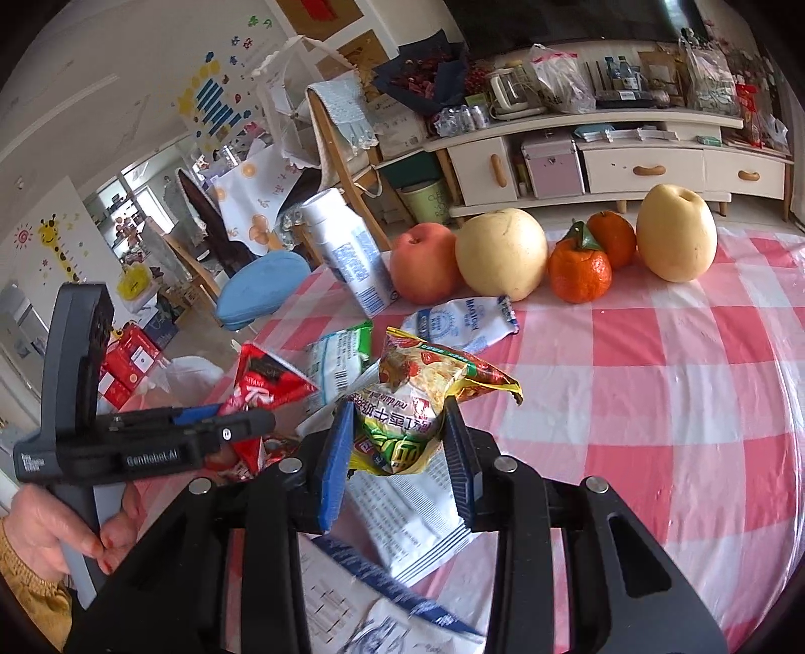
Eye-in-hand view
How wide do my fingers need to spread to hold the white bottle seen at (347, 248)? about 5.0 centimeters
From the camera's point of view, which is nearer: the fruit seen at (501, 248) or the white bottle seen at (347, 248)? the fruit
